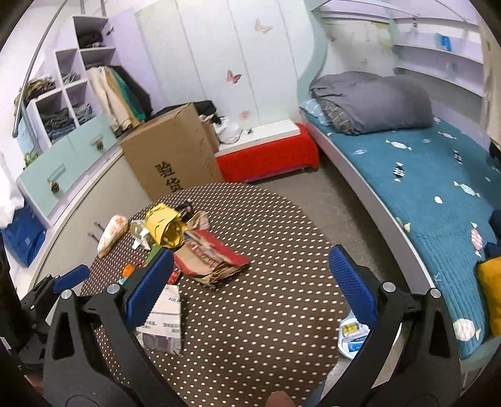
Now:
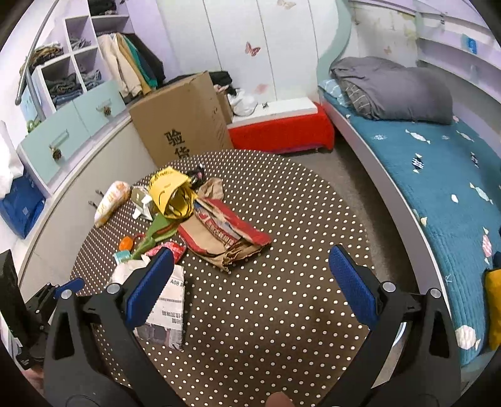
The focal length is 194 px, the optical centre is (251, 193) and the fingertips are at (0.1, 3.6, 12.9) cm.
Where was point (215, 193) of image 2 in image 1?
[202, 224]
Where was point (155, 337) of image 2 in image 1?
[158, 346]
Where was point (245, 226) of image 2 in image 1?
[226, 251]
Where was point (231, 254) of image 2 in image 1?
[215, 274]
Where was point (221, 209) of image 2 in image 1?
[206, 238]
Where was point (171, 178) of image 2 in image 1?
[164, 214]
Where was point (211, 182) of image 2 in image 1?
[198, 215]
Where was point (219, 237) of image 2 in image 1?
[205, 261]
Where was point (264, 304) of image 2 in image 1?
[247, 313]
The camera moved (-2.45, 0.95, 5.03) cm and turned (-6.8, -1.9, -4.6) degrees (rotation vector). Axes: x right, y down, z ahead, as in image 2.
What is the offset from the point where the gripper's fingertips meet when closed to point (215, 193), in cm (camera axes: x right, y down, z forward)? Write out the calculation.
Same point in image 1: (202, 224)
Lens distortion: small
Without the rotation = (202, 224) rotated by (6.8, 1.9, 4.6) degrees = (208, 197)
Shift in x = 208 - 215 = -7 px, too small to triangulate
Depth by eye ≈ 30.7 cm
Right of the camera = (x - centre x) · depth / focal length = (215 - 251) · 30.7 / 194 = -5.7 cm
Down from the camera = (y - centre y) · depth / focal length = (193 - 193) · 30.7 / 194 = 0.0 cm
From the fingertips = (right, down, depth) - fingertips = (-5.7, 0.0, 30.7) - (0.1, 3.6, 12.9) = (-5.8, -3.6, 17.8) cm
Between the fingers? no
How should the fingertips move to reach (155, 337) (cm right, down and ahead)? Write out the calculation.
Same point in image 1: (158, 346)
Lens distortion: too large to triangulate
Depth by eye ≈ 15.9 cm
Right of the camera ≈ -11.3 cm
Down from the camera ≈ 17.0 cm
From the fingertips = (right, down, depth) - fingertips = (-11.3, 17.0, 15.9) - (0.1, 3.6, 12.9) = (-11.4, 13.4, 3.0) cm
Between the fingers? no
